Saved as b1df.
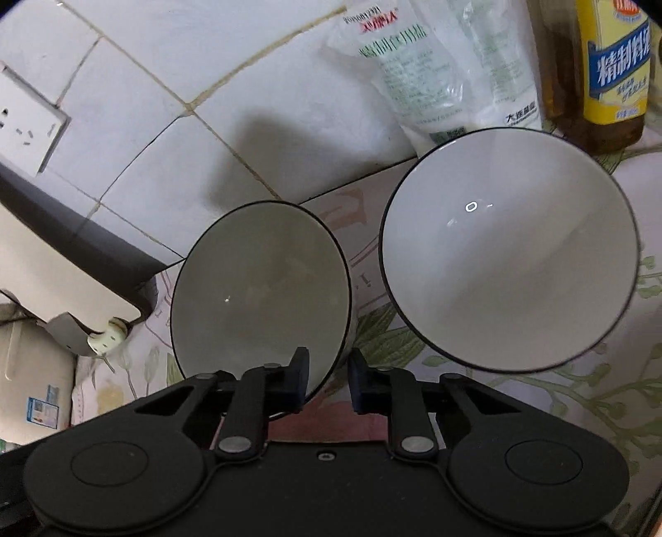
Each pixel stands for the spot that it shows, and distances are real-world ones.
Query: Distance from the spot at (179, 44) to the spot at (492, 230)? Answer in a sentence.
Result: Going straight from the spot at (492, 230) to the spot at (179, 44) covers 22.5 cm.
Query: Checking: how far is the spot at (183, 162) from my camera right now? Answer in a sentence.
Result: Relative to the camera, the spot at (183, 162) sits at a depth of 22.6 cm.
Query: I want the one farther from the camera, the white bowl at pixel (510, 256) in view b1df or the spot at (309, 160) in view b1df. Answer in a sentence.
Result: From the camera's viewpoint, the farther of the white bowl at pixel (510, 256) in view b1df and the spot at (309, 160) in view b1df is the spot at (309, 160) in view b1df.
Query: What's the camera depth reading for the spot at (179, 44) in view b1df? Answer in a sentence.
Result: By my estimate, the spot at (179, 44) in view b1df is 13.6 cm from the camera.
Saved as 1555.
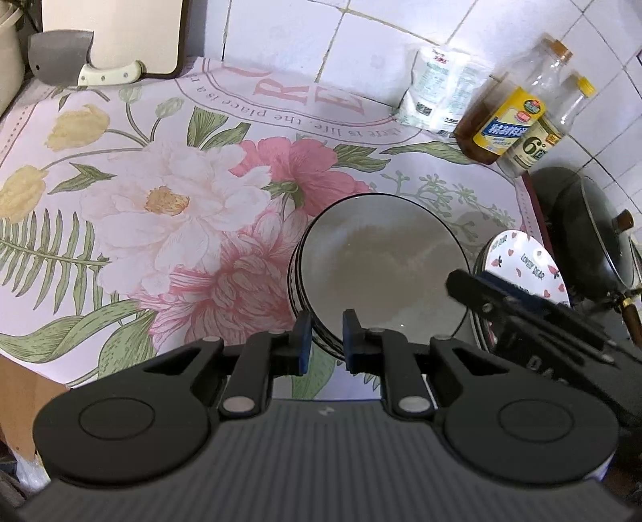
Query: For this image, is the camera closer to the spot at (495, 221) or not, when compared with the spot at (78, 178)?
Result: nope
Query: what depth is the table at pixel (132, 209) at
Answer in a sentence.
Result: The photo places the table at pixel (132, 209) at a depth of 25.3 cm.
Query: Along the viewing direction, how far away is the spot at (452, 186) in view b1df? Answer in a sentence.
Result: The estimated depth of the spot at (452, 186) in view b1df from the camera is 14.3 cm.
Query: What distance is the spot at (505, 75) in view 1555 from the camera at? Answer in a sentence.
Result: The distance between the lens and the spot at (505, 75) in view 1555 is 35.0 cm.
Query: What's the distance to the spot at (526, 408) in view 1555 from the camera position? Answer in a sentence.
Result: The spot at (526, 408) in view 1555 is at a depth of 5.0 cm.
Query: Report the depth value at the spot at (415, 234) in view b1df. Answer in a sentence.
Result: The distance from the camera to the spot at (415, 234) in view b1df is 14.4 cm.
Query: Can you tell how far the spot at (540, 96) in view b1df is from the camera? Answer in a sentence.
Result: The camera is separated from the spot at (540, 96) in view b1df by 15.7 cm.
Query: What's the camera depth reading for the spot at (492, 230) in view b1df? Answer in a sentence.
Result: Measured from the camera, the spot at (492, 230) in view b1df is 14.6 cm away.
